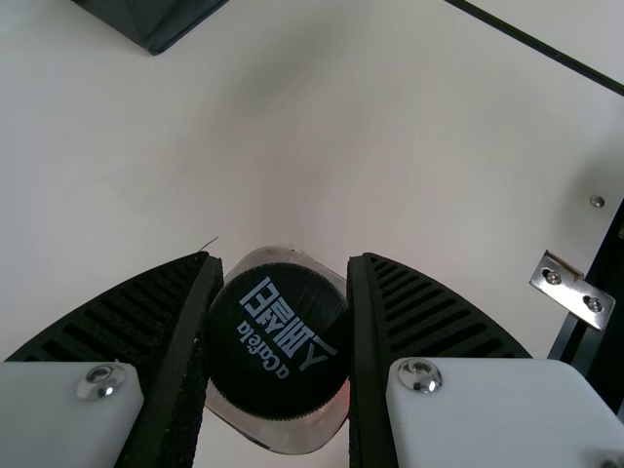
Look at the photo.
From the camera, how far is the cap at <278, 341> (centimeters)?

Around 9.6 cm.

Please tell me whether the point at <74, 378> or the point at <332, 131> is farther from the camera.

The point at <332, 131>.

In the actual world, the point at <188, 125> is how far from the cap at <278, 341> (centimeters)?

Around 31.6 cm.

